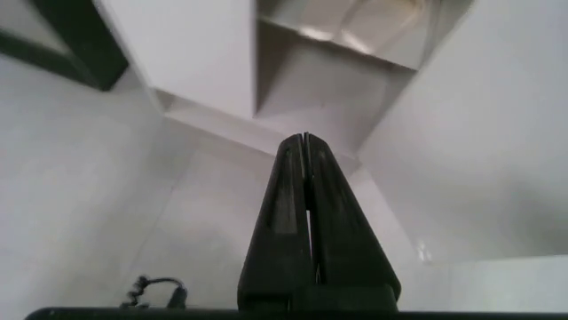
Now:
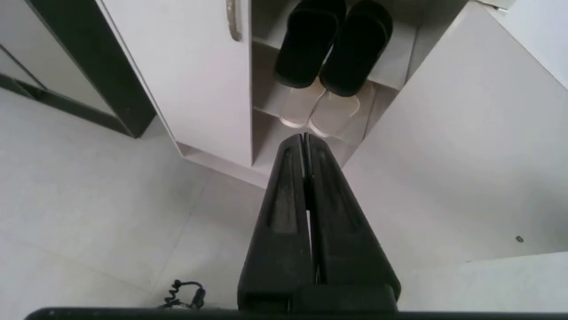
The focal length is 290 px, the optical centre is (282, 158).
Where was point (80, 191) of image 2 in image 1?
[34, 162]
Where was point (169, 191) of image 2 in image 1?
[146, 162]
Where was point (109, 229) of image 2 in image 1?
[69, 209]
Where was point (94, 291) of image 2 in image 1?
[44, 287]
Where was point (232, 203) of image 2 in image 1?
[226, 176]
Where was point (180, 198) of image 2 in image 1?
[160, 170]
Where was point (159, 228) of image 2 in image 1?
[132, 208]
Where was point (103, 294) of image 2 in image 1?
[56, 292]
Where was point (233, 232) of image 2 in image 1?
[227, 212]
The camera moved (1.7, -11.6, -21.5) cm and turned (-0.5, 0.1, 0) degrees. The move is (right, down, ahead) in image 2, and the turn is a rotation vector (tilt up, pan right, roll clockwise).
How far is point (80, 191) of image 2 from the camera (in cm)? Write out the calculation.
Match in image 1: (34, 162)
Lens distortion: small
Without the rotation = (34, 162) rotated by (0.5, -0.1, 0) degrees = (33, 159)
Disparity in x = 33 − 80 = -47 px
Pixels from centre = 33 − 282 = -249 px
Depth = (focal length × move right − pixels from centre × move ahead) ÷ disparity = (290 × 1.7 − (-249) × (-21.5)) ÷ (-47) = (493 − 5353.5) ÷ (-47) = -4860.5 ÷ (-47) = 103.4 cm
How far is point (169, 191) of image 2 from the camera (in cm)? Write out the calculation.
Match in image 1: (146, 162)
Lens distortion: small
Without the rotation = (146, 162) rotated by (0.5, -0.1, 0) degrees = (145, 159)
Disparity in y = 159 − 191 = -32 px
Pixels from centre = 159 − 158 = 1 px
Depth = (focal length × move down − pixels from centre × move ahead) ÷ disparity = (290 × (-11.6) − 1 × (-21.5)) ÷ (-32) = (-3364 − (-21.5)) ÷ (-32) = -3342.5 ÷ (-32) = 104.5 cm
